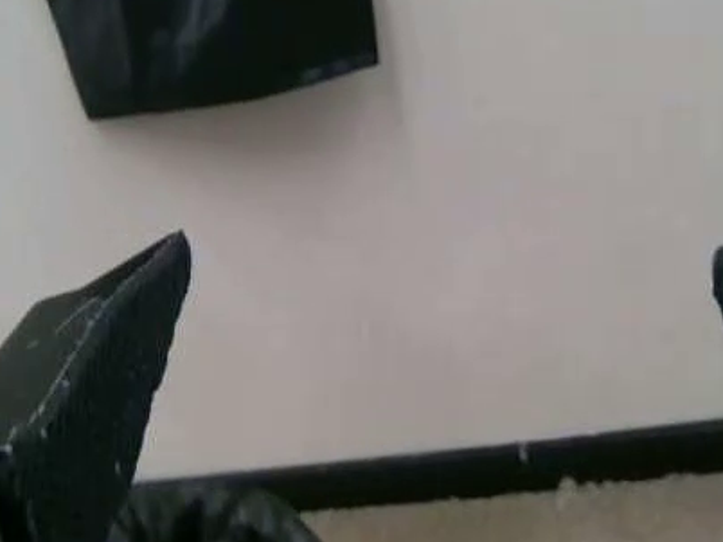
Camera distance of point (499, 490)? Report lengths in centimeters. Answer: 68.6
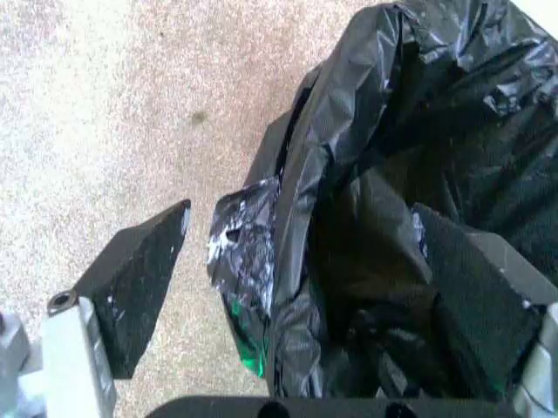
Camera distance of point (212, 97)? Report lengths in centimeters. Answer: 38.6
